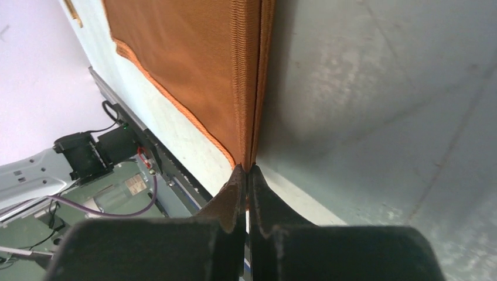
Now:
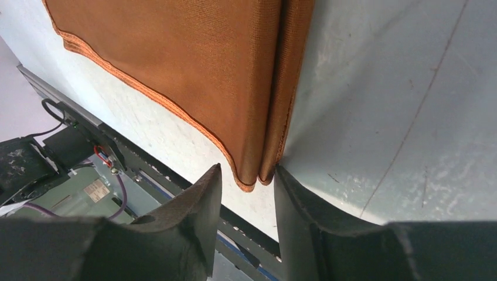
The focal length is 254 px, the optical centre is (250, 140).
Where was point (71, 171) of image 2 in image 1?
[117, 164]
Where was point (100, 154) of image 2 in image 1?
[142, 155]
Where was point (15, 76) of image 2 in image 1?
[85, 75]
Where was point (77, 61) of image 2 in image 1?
[133, 74]
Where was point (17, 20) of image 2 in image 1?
[93, 33]
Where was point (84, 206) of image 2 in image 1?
[123, 197]
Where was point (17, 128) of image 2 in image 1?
[79, 120]
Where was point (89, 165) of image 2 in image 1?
[133, 161]
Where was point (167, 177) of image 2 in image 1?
[196, 188]
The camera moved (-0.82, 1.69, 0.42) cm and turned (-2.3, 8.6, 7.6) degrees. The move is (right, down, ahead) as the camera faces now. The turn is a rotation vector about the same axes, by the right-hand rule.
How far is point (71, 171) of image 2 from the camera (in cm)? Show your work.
Same point in image 1: (117, 164)
Lens distortion: small
Corrected for the turn = (117, 164) rotated by (2.3, -8.6, -7.6) degrees = (69, 177)
Disparity in y = 177 - 171 = 6 px, too small to triangulate
Depth ≈ 74.3 cm
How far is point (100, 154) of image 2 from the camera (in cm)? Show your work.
Same point in image 1: (142, 155)
Lens distortion: small
Corrected for the turn = (142, 155) rotated by (2.3, -8.6, -7.6) degrees = (97, 163)
Disparity in y = 163 - 154 = 9 px, too small to triangulate
Depth ≈ 45.7 cm
